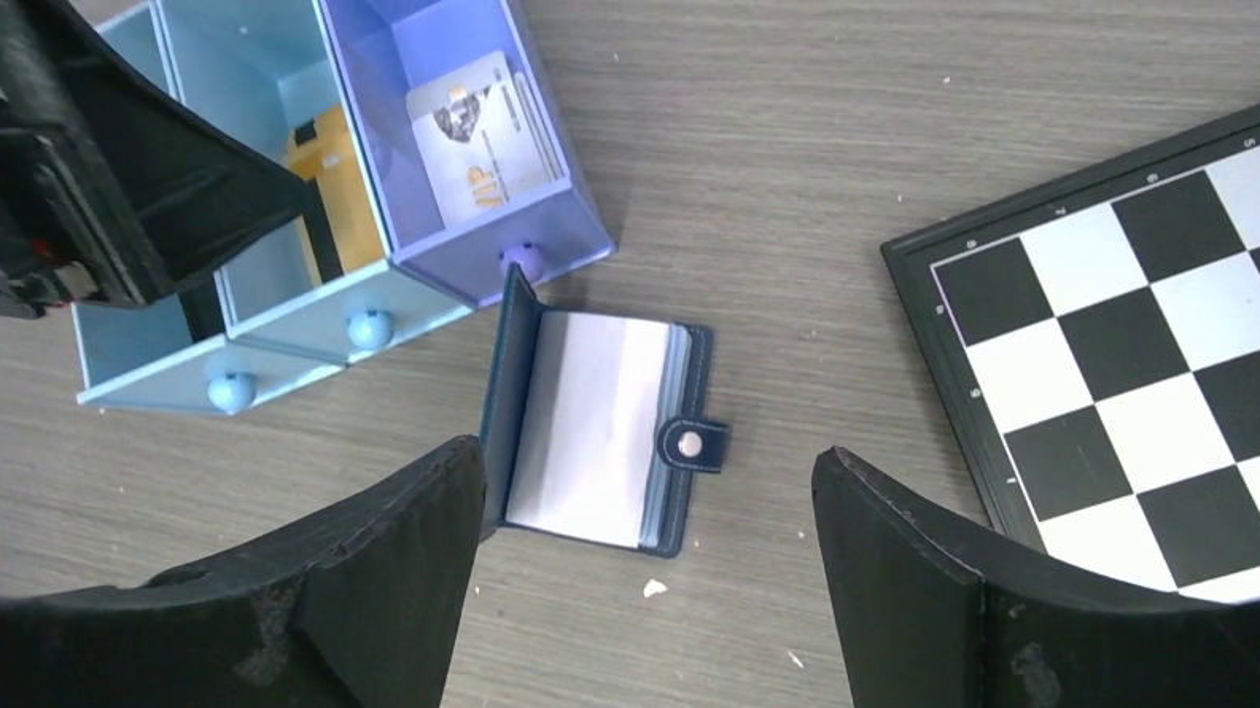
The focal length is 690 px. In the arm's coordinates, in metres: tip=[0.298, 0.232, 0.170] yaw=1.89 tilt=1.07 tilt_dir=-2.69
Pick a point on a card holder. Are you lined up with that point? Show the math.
Card holder: pixel (692, 436)
Where the gripper would land if lowered straight down: (733, 482)
Offset right in the image ≈ -0.011 m
Offset up in the image ≈ 0.016 m
Image right, in the arm's axes = (cos(yaw), sin(yaw)) = (cos(1.89), sin(1.89)) = (-0.314, 0.949)
Image up, in the arm's axes = (-sin(yaw), cos(yaw)) = (-0.949, -0.314)
Move = offset right × image right + offset up × image up = -0.011 × (-0.314, 0.949) + 0.016 × (-0.949, -0.314) = (-0.012, -0.015) m
Target = tip + move = (0.298, 0.232) + (-0.012, -0.015) = (0.286, 0.217) m
Length of the move = √((-0.012)² + (-0.015)²) = 0.019 m
Lined up (within 0.02 m)? 0.019 < 0.02, so yes
